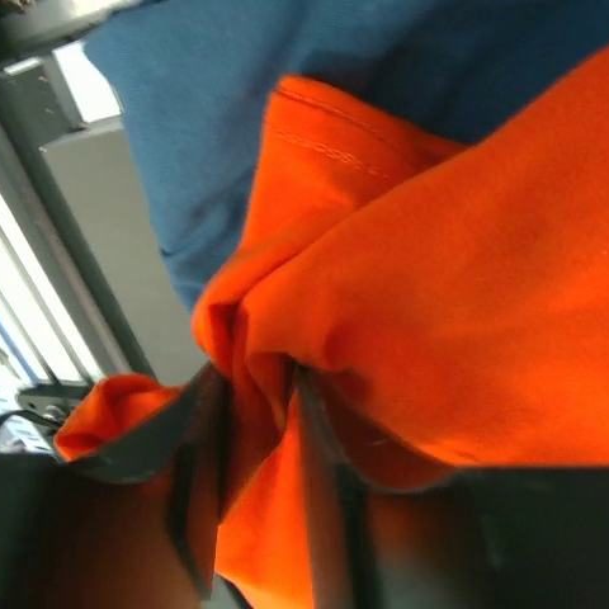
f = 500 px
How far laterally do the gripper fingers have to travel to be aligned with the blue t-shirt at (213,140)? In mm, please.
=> Close to 13 millimeters left.
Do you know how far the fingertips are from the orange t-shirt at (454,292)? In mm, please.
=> approx 61 millimeters
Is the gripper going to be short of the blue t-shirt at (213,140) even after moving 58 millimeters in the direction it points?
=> no
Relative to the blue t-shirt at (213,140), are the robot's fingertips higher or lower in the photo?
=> The robot's fingertips are lower in the photo.
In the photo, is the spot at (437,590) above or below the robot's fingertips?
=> In the photo, the spot at (437,590) is below the robot's fingertips.
